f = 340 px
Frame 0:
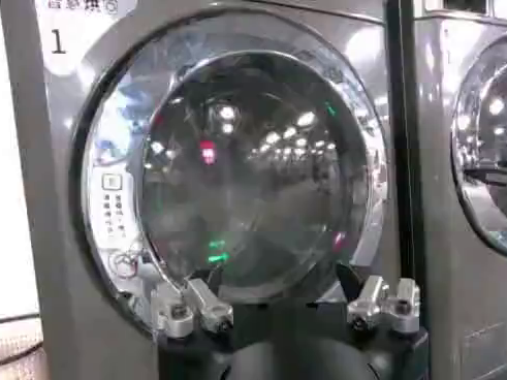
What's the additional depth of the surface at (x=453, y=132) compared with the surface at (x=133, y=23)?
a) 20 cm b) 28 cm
b
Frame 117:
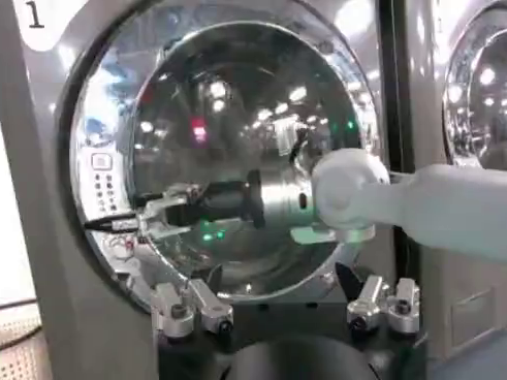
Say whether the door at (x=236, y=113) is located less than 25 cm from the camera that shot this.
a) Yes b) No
b
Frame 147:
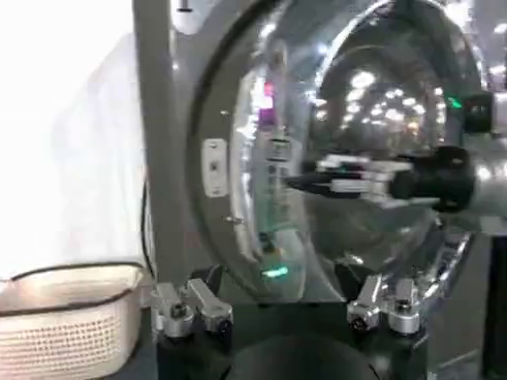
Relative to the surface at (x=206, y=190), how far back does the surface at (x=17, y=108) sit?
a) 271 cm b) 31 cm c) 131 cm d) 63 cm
d
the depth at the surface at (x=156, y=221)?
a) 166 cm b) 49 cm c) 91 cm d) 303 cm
b
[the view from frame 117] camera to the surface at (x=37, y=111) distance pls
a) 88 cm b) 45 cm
b
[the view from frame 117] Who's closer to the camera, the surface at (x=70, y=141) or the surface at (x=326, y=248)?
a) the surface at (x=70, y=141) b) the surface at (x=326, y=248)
a
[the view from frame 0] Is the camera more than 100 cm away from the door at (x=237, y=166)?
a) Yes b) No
b
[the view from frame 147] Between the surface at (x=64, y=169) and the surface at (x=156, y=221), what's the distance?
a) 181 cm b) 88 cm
b
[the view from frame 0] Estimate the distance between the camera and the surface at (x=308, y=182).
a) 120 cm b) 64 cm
b
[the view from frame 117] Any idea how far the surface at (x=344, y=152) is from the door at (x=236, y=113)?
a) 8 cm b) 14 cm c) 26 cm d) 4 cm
c
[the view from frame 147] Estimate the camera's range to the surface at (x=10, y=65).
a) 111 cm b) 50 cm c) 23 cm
a
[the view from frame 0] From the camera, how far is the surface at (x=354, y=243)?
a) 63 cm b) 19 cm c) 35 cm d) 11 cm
a
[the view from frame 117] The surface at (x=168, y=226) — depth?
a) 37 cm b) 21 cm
a
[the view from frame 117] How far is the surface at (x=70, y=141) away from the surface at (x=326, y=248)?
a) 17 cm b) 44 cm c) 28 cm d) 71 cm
b
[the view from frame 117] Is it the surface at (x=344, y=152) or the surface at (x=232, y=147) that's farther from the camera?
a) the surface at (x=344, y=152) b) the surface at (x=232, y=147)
b
